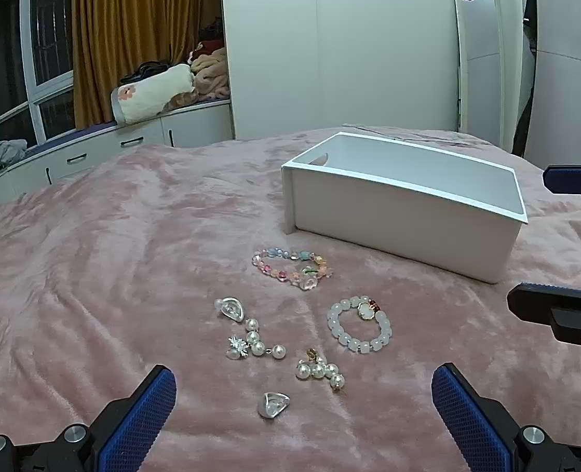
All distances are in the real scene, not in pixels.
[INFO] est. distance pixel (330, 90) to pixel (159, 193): 108.6 centimetres
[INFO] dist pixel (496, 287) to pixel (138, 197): 54.1 centimetres
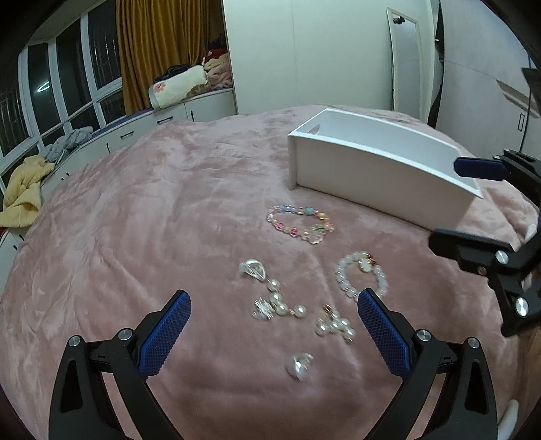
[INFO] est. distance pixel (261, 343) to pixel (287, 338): 2.3 centimetres
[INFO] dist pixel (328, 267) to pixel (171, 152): 41.6 centimetres
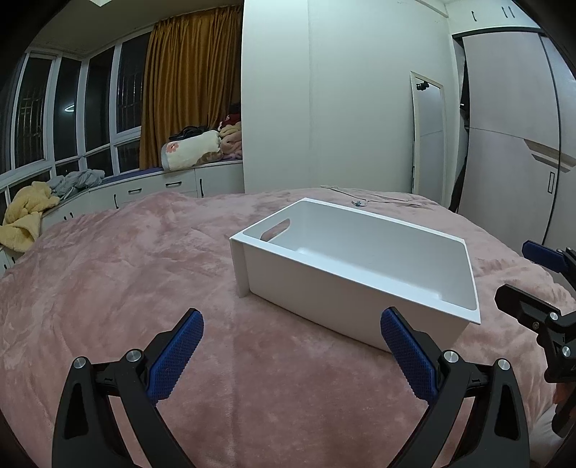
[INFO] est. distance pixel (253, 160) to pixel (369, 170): 76.8 centimetres
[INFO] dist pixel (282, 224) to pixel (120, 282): 29.8 centimetres
